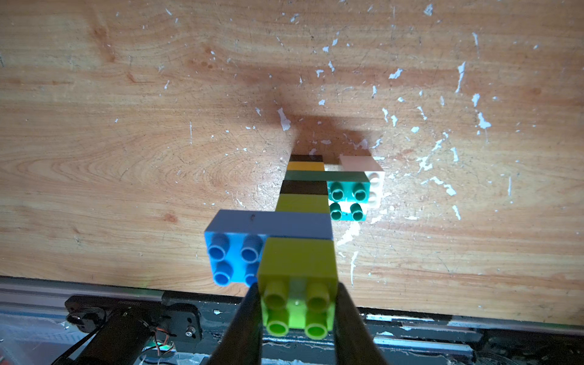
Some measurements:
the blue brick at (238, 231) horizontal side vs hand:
left
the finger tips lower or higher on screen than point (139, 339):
higher
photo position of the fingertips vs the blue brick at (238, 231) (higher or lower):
lower
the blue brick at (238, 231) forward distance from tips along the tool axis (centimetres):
0.8
